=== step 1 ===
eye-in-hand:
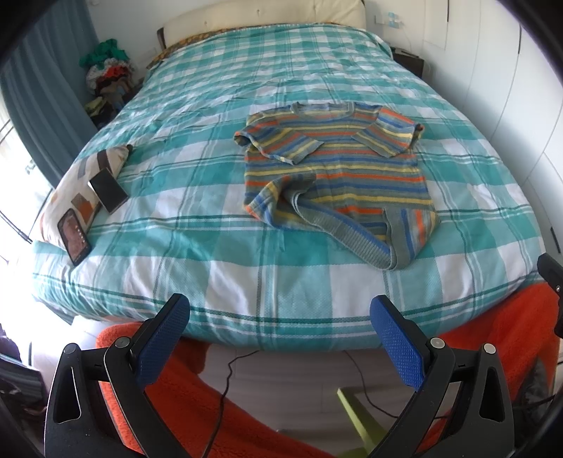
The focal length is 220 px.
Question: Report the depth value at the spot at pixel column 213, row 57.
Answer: 40.9 inches

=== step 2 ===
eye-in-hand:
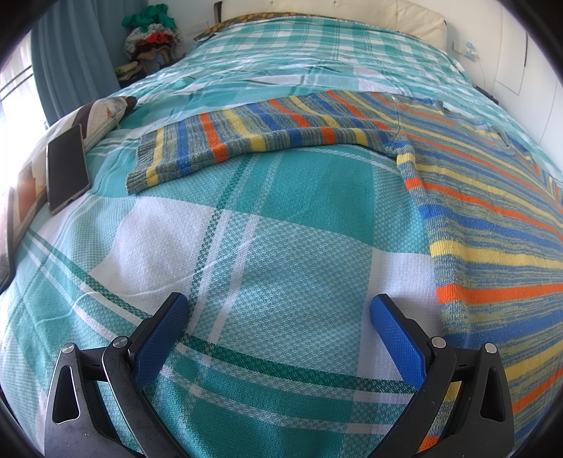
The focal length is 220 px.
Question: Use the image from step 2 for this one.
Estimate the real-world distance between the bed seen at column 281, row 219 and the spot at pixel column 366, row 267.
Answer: 2.0 inches

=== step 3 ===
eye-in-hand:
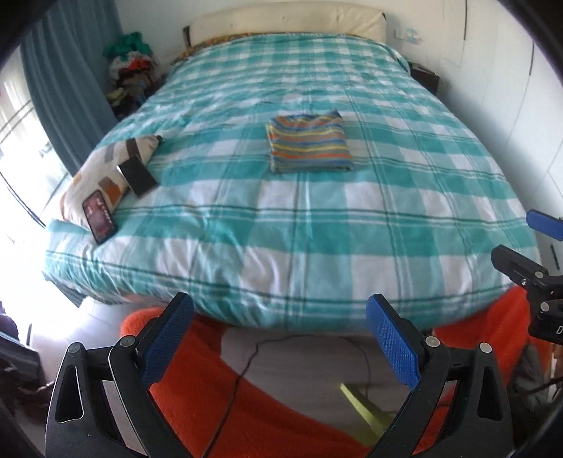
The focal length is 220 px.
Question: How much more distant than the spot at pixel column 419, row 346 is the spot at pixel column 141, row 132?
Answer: 25.9 inches

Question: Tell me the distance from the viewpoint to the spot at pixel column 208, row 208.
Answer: 16.6 inches

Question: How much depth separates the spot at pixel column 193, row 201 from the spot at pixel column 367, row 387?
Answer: 3.9 inches

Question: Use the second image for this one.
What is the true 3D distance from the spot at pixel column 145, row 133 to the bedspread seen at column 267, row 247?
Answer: 9.6 inches

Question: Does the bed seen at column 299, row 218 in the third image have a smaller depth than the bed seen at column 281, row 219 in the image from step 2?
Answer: no

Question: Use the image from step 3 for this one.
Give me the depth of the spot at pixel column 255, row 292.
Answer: 12.3 inches

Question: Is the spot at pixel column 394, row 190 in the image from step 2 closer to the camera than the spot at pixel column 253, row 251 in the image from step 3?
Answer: yes

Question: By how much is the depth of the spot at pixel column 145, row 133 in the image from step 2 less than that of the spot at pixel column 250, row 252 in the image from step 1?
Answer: 3.8 inches

